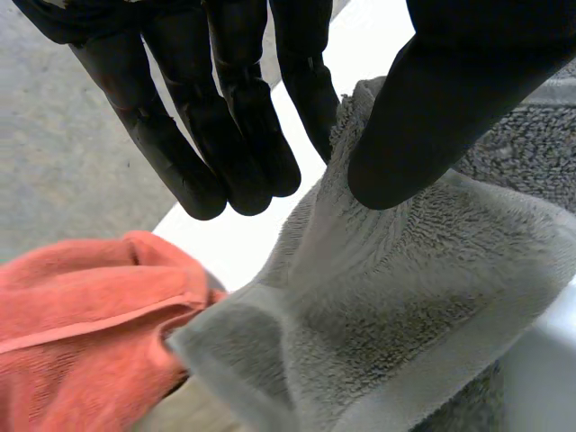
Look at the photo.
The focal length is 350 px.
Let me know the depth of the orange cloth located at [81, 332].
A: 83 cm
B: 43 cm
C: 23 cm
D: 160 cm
C
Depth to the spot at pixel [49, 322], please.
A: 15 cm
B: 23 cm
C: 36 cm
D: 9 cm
B
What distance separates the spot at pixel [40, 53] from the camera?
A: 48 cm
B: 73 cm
A
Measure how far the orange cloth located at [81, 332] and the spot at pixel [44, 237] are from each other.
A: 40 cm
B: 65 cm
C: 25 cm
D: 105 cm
A
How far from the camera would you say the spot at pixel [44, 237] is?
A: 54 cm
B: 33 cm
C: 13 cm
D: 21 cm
A
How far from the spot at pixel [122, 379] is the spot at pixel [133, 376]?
1 cm
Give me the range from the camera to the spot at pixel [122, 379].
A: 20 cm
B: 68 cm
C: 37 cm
A
